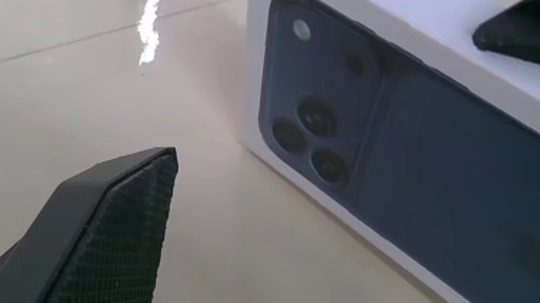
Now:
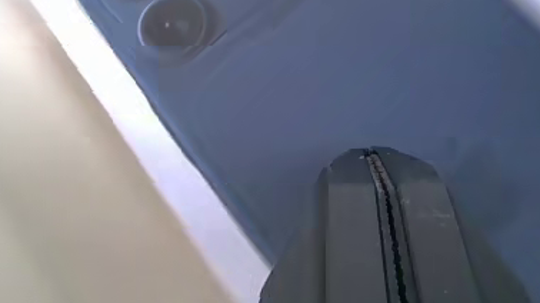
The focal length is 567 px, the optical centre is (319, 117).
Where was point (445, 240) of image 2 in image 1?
on the gripper
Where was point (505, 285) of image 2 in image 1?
on the gripper
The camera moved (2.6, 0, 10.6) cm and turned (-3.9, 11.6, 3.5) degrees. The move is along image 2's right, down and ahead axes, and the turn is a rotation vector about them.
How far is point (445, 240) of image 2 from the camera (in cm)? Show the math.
Match in image 1: it moves with the camera, so can't triangulate
Depth ≈ 6.9 cm
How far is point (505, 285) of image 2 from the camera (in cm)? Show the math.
Match in image 1: it moves with the camera, so can't triangulate
Depth ≈ 6.7 cm
